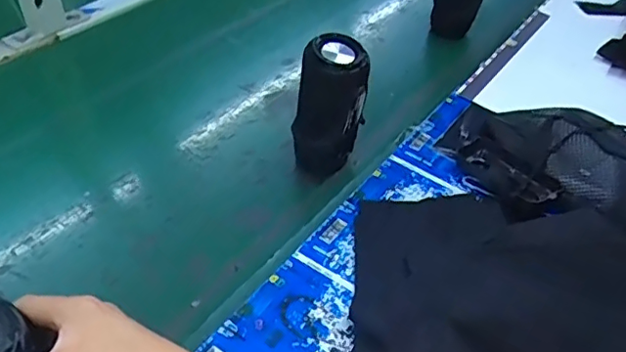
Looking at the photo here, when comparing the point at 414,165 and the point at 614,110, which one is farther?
the point at 614,110

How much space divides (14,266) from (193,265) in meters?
0.158

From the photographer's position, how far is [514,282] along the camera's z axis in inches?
17.61

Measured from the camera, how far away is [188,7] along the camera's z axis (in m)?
0.820

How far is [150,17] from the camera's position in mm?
819

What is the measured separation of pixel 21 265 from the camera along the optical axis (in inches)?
20.06

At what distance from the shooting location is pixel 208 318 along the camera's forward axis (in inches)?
18.71

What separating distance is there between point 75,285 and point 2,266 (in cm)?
7.1

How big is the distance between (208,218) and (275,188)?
76 millimetres

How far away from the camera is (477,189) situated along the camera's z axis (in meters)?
0.594

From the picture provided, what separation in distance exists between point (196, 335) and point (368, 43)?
0.515m

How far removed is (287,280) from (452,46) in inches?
18.79

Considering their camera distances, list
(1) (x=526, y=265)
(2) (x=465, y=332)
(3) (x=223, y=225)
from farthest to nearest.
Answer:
(3) (x=223, y=225) → (1) (x=526, y=265) → (2) (x=465, y=332)

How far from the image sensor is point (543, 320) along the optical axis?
420 mm

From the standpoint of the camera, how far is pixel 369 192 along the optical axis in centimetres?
58.8

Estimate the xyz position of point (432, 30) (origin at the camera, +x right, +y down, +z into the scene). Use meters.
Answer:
(0.181, -0.219, 0.855)

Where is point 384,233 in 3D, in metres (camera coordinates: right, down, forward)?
(0.067, 0.054, 0.532)

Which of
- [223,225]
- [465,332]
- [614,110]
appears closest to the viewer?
[465,332]

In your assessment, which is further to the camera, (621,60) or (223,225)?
(621,60)

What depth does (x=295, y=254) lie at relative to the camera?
1.718 ft

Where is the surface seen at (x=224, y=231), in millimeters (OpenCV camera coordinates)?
(-87, 54, 555)

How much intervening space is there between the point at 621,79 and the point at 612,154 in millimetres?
311

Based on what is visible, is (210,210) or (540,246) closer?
(540,246)
